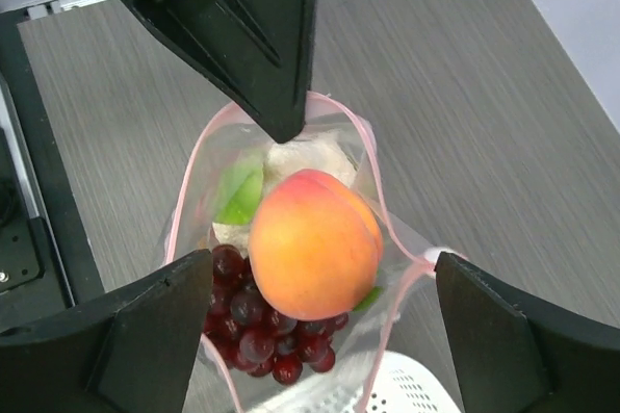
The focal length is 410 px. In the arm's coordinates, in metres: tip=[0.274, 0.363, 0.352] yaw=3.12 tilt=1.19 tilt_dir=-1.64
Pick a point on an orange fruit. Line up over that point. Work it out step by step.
Orange fruit: at (313, 242)
Going straight down, the gripper lands at: (312, 280)
Error right in the picture ≈ 0.001 m
Error up in the picture ≈ 0.017 m
Picture right, in the arm's axes = (cos(yaw), sin(yaw)) = (cos(3.12), sin(3.12)) = (-1.000, 0.022)
Picture up, in the arm's axes = (-sin(yaw), cos(yaw)) = (-0.022, -1.000)
Move = error right · picture right + error up · picture up = 0.001 · (-1.000, 0.022) + 0.017 · (-0.022, -1.000) = (-0.001, -0.017) m
Target = tip + move = (0.274, 0.363) + (-0.001, -0.017) = (0.273, 0.346) m
Distance to move = √((-0.001)² + (-0.017)²) = 0.017 m
Lined up to begin with (within 0.02 m)? 0.017 < 0.02, so yes
